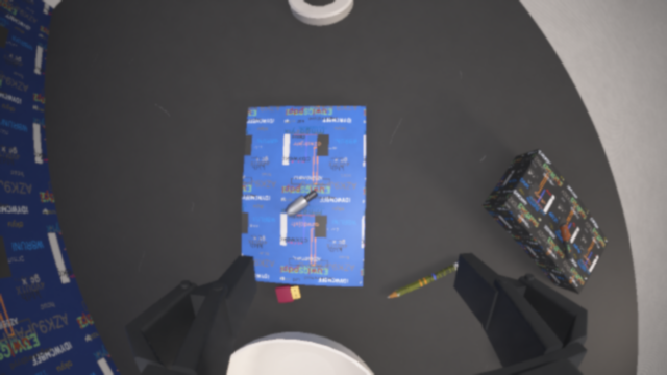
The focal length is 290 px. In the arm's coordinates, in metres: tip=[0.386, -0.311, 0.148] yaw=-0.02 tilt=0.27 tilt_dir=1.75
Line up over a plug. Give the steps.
Plug: pixel (300, 203)
Where the gripper would land: (352, 239)
Gap right in the image ≈ -0.055 m
Gap up in the image ≈ 0.039 m
Image right, in the arm's axes = (cos(yaw), sin(yaw)) = (cos(-0.02), sin(-0.02)) = (1.000, -0.020)
Image up, in the arm's axes = (-sin(yaw), cos(yaw)) = (0.020, 1.000)
Move = gap right × image right + gap up × image up = -0.055 × (1.000, -0.020) + 0.039 × (0.020, 1.000) = (-0.054, 0.040) m
New position = tip + move = (0.386, -0.311) + (-0.054, 0.040) = (0.332, -0.271) m
Distance to move = √((-0.054)² + 0.040²) = 0.067 m
Lined up before the move (within 0.02 m)? 0.067 ≥ 0.02, so no
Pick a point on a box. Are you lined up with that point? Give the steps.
Box: pixel (539, 218)
Where the gripper would land: (352, 239)
Gap right in the image ≈ 0.209 m
Gap up in the image ≈ 0.020 m
Image right, in the arm's axes = (cos(yaw), sin(yaw)) = (cos(-0.02), sin(-0.02)) = (1.000, -0.020)
Image up, in the arm's axes = (-sin(yaw), cos(yaw)) = (0.020, 1.000)
Move = gap right × image right + gap up × image up = 0.209 × (1.000, -0.020) + 0.020 × (0.020, 1.000) = (0.209, 0.016) m
New position = tip + move = (0.386, -0.311) + (0.209, 0.016) = (0.595, -0.295) m
Distance to move = √(0.209² + 0.016²) = 0.210 m
Lined up (within 0.02 m)? 0.210 ≥ 0.02, so no
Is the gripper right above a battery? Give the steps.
Battery: pixel (566, 241)
Where the gripper would land: (352, 239)
Gap right in the image ≈ 0.247 m
Gap up in the image ≈ -0.007 m
Image right, in the arm's axes = (cos(yaw), sin(yaw)) = (cos(-0.02), sin(-0.02)) = (1.000, -0.020)
Image up, in the arm's axes = (-sin(yaw), cos(yaw)) = (0.020, 1.000)
Move = gap right × image right + gap up × image up = 0.247 × (1.000, -0.020) + (-0.007) × (0.020, 1.000) = (0.247, -0.012) m
New position = tip + move = (0.386, -0.311) + (0.247, -0.012) = (0.633, -0.323) m
Distance to move = √(0.247² + (-0.012)²) = 0.247 m
Lined up (within 0.02 m)? 0.247 ≥ 0.02, so no
